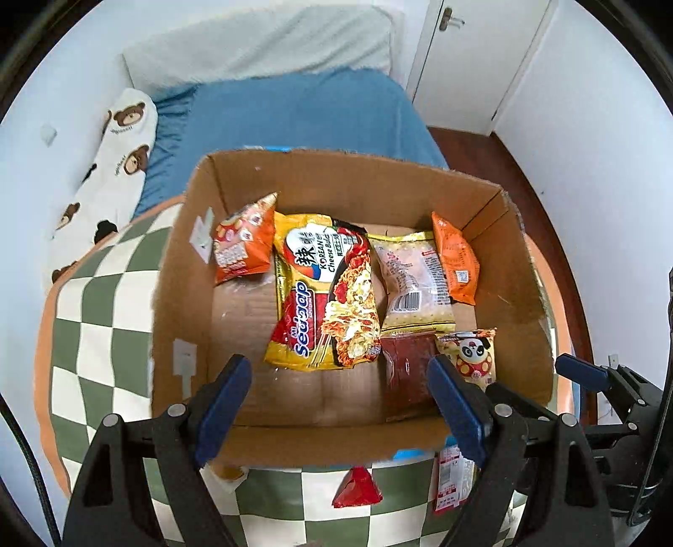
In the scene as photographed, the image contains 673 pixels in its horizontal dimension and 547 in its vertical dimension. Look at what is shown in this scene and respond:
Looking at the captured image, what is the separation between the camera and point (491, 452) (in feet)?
0.17

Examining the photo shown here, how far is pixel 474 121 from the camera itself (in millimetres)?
1521

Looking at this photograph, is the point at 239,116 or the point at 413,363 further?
the point at 239,116

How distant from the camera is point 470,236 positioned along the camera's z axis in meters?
0.31

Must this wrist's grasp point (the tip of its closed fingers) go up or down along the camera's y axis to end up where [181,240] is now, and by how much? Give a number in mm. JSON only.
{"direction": "up", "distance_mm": 71}

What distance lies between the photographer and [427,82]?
1.23 metres

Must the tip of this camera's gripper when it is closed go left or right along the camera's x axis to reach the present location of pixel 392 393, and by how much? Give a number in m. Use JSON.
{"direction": "right", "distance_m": 0.054}

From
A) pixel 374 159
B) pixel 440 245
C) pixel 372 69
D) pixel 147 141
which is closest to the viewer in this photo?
pixel 374 159

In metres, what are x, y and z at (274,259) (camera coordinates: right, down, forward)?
(-0.068, -0.026, 0.271)

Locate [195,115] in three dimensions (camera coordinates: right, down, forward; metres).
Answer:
(-0.635, -0.756, 0.842)

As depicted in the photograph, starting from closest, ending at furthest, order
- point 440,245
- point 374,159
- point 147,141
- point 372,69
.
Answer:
point 374,159, point 440,245, point 147,141, point 372,69

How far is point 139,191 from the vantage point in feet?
2.27

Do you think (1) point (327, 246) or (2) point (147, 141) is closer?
(1) point (327, 246)

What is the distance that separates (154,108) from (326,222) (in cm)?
124.3

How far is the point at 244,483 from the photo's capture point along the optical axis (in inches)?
8.06

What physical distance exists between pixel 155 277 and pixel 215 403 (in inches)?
9.72

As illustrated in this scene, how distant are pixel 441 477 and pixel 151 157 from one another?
1275 mm

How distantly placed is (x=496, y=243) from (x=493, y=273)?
3.6 cm

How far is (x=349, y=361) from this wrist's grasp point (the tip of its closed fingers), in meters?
0.11

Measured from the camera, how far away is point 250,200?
0.839 feet

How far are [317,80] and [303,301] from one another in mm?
1248

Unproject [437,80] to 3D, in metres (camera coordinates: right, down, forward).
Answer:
(0.650, -1.326, 1.205)

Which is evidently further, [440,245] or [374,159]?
[440,245]

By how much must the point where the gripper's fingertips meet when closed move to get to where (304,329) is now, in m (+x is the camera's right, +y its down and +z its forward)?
(-0.029, 0.005, 0.091)

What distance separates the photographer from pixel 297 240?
254 mm

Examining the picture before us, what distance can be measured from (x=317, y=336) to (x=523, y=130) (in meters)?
2.13

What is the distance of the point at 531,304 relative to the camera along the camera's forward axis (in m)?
0.21
